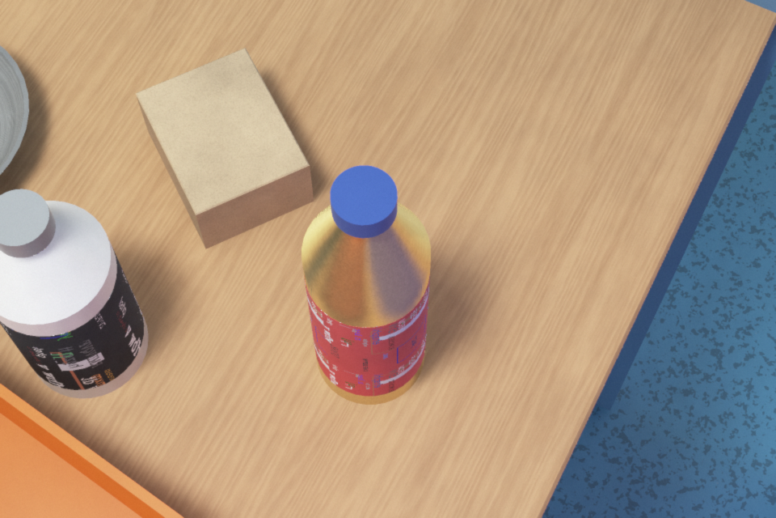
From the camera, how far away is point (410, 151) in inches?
32.09

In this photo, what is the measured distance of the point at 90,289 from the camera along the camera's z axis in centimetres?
65.0

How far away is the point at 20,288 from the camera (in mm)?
636

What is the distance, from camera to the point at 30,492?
0.722 meters

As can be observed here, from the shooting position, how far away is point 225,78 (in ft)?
2.570

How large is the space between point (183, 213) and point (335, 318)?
0.195 metres

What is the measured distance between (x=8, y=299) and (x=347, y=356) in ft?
0.565

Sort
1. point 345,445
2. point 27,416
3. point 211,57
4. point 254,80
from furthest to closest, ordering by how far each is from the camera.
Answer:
point 211,57
point 254,80
point 345,445
point 27,416

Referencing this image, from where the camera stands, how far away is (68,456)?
697mm

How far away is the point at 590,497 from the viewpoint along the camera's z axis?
5.044 feet

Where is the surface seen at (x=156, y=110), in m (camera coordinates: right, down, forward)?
(-0.137, -0.088, 0.774)

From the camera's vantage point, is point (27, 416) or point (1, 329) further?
point (1, 329)

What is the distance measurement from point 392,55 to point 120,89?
0.575 feet

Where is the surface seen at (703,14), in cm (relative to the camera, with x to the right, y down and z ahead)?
(20.6, -15.9, 85.8)

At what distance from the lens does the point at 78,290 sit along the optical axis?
64.5cm

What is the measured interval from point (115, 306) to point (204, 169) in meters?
0.113

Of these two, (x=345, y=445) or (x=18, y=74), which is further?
(x=18, y=74)
